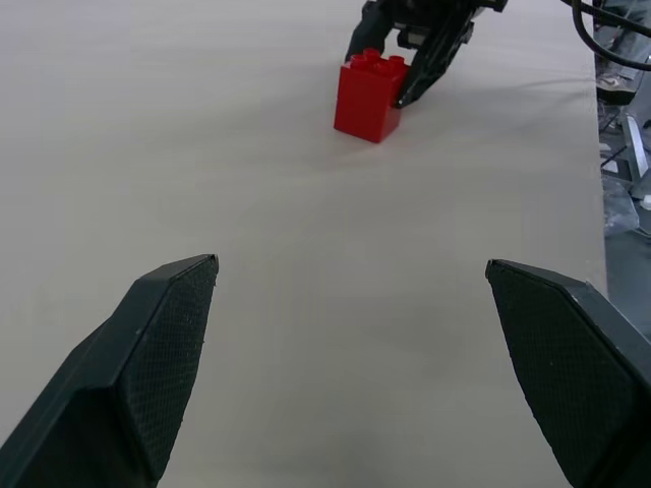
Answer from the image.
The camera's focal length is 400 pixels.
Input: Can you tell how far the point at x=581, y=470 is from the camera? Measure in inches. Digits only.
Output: 2.6
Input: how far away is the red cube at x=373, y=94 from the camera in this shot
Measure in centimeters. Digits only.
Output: 24.1
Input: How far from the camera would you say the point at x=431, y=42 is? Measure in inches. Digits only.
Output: 9.8
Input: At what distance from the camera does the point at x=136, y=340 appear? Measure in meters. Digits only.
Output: 0.062
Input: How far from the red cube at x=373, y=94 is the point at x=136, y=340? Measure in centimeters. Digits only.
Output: 21.6
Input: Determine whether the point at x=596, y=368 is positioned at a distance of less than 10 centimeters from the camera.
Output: yep
